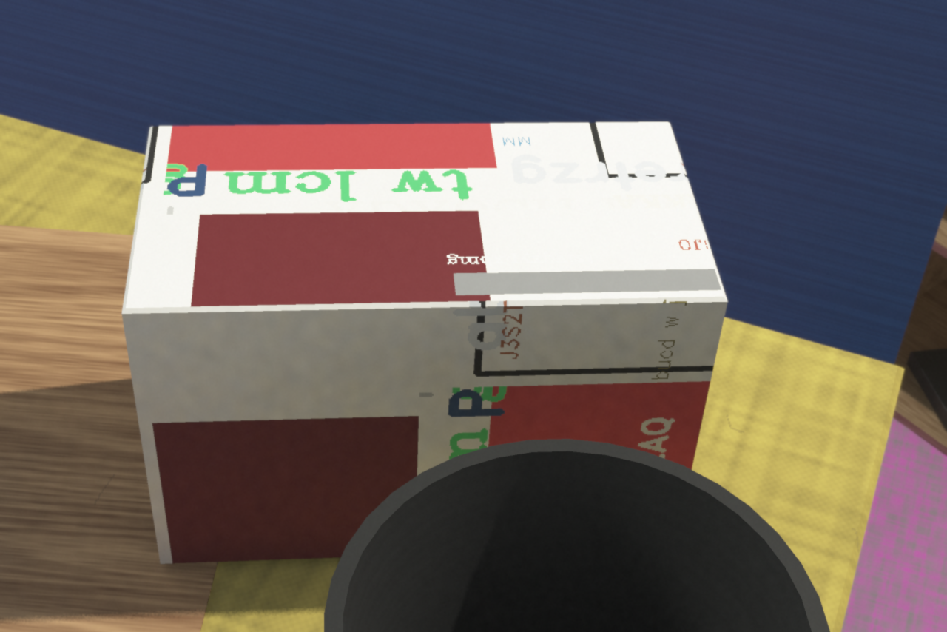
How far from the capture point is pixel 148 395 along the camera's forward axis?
0.989ft

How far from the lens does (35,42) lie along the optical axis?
2.841ft

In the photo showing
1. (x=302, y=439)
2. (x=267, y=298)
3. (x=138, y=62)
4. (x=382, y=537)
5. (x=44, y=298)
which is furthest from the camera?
(x=138, y=62)

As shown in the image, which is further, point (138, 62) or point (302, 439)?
point (138, 62)

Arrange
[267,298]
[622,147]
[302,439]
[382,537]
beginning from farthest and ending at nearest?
[622,147] → [302,439] → [267,298] → [382,537]

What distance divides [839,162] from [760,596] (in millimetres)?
502

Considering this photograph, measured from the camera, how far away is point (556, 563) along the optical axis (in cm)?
27.0

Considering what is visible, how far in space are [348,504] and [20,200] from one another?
175mm

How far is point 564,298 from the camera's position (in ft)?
0.966

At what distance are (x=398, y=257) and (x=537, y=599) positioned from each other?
0.251 feet

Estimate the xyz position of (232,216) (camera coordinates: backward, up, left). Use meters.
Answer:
(-0.310, 0.021, 0.052)

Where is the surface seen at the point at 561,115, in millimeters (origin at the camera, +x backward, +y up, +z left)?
(-758, 105, -46)

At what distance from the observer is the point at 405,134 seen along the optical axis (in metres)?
0.336

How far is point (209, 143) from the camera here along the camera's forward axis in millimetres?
330

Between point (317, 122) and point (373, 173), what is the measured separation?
1.672 feet

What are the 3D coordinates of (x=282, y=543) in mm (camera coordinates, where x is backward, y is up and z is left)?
(-336, -53, 44)

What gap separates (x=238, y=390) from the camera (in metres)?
0.303

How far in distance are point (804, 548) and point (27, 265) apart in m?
0.231

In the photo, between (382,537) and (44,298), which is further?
(44,298)

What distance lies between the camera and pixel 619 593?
0.271m

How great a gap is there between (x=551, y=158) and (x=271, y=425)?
0.288 feet

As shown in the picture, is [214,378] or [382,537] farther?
[214,378]

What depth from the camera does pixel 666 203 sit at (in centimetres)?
32.0
